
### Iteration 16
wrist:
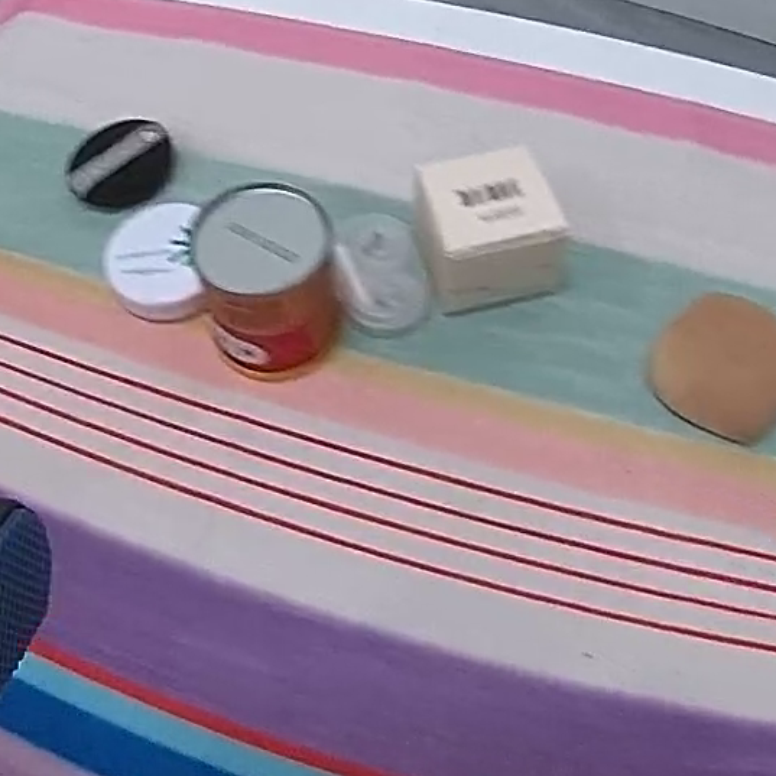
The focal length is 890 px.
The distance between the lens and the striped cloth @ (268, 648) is 0.295 m.

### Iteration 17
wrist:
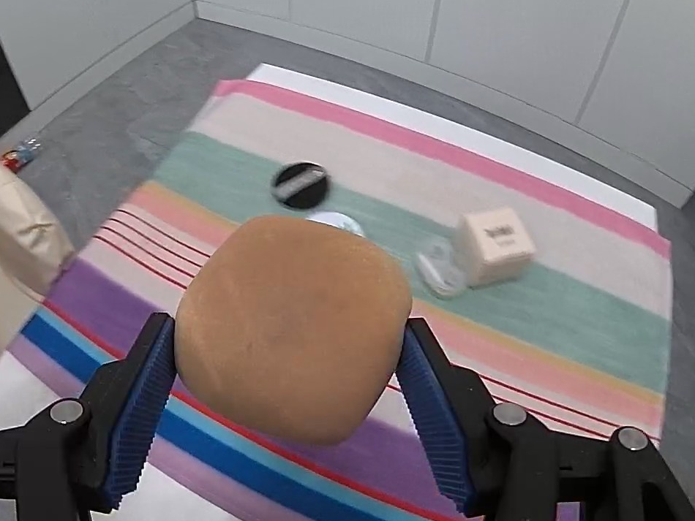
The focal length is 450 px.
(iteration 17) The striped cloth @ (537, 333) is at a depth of 0.333 m.
